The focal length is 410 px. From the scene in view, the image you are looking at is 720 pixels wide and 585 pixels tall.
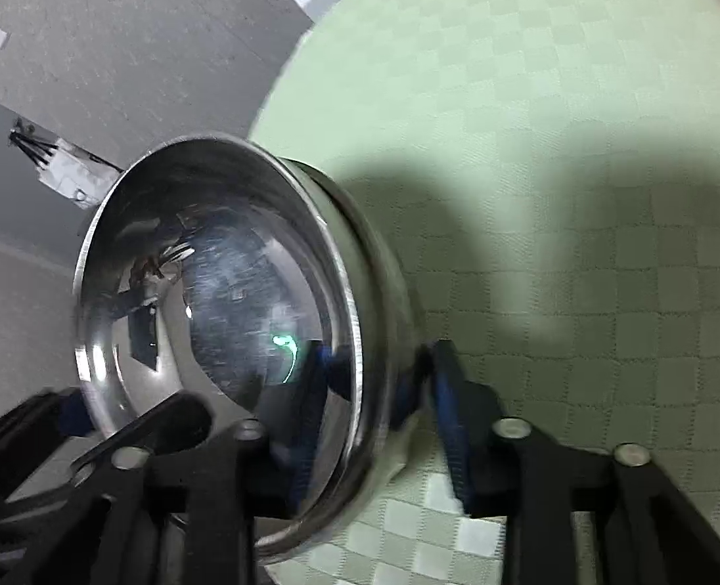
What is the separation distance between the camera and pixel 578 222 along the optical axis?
0.433 feet

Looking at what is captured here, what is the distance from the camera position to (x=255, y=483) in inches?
2.83

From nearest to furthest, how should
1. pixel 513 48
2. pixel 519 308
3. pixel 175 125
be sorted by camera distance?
pixel 519 308
pixel 513 48
pixel 175 125

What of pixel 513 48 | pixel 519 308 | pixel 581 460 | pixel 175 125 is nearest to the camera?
pixel 581 460

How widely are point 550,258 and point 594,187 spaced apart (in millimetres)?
33

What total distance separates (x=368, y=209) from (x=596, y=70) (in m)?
0.127

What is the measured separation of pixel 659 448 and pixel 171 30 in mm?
1719

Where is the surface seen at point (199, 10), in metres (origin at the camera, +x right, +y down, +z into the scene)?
(-0.628, -1.038, 1.168)

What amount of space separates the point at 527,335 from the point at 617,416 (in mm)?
44

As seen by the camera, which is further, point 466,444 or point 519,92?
point 519,92

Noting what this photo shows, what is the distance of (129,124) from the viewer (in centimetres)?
146.4

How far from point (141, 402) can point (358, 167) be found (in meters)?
0.156

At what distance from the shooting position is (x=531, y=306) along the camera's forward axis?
0.136 meters

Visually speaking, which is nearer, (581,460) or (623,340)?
(581,460)

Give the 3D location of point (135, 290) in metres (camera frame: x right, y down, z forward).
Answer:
(-0.105, 0.001, 0.168)

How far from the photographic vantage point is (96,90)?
1.252 m

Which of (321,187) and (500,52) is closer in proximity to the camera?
(321,187)

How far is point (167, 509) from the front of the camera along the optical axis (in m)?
0.068

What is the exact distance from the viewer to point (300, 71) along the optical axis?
24.6cm

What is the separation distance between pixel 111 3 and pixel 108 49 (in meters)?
0.197

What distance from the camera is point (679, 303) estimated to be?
0.346 ft

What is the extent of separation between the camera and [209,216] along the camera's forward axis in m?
0.158

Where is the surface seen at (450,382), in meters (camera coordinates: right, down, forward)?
(0.022, 0.023, 0.098)
